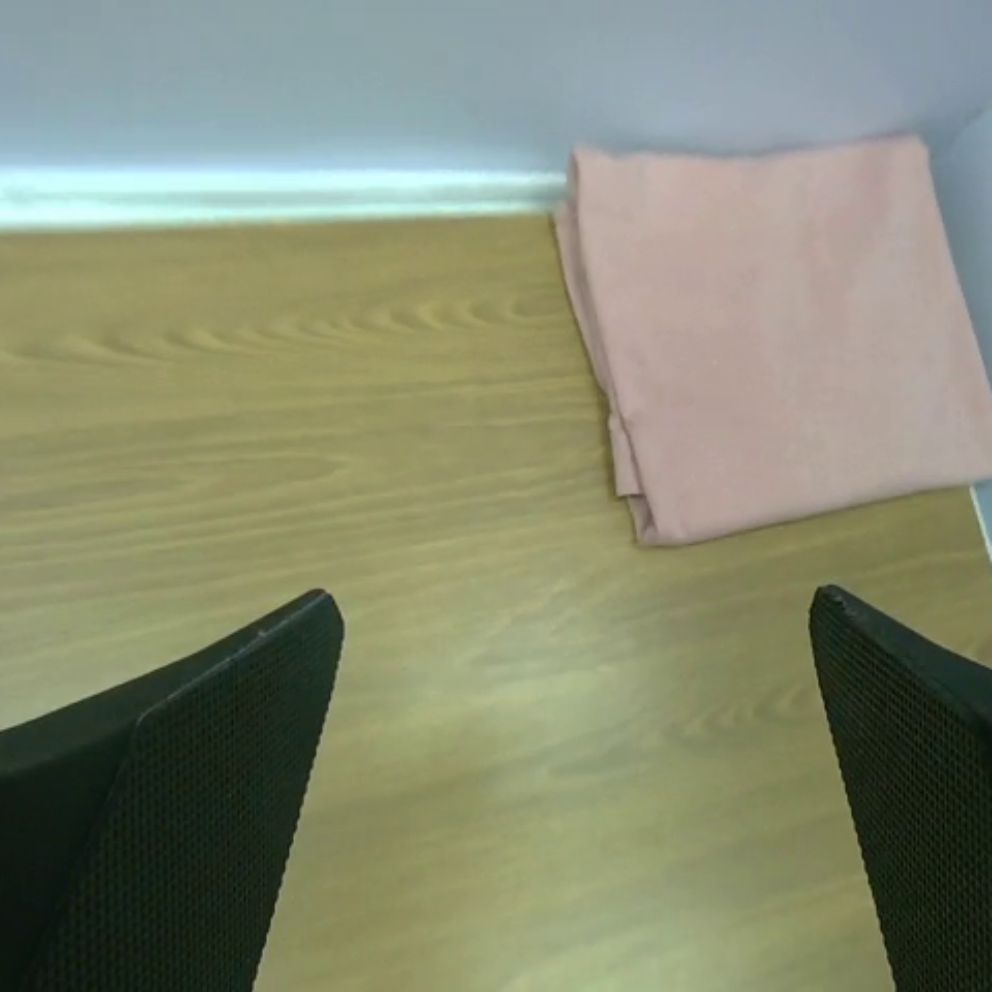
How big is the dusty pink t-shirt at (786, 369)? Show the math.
Actual span ≈ 22.2 cm
Edges: (741, 158), (818, 514)
Apparent span = √((818 - 741)² + (514 - 158)²) = 364 px
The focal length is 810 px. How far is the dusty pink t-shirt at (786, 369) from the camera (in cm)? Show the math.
Distance = focal length · actual span / apparent span = 810 · 22.2 / 364 = 49.4 cm
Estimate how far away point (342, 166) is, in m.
0.44
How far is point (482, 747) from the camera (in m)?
0.38
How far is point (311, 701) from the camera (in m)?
0.14
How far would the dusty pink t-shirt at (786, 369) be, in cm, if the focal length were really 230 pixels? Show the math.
Distance = focal length · actual span / apparent span = 230 · 22.2 / 364 = 14.0 cm
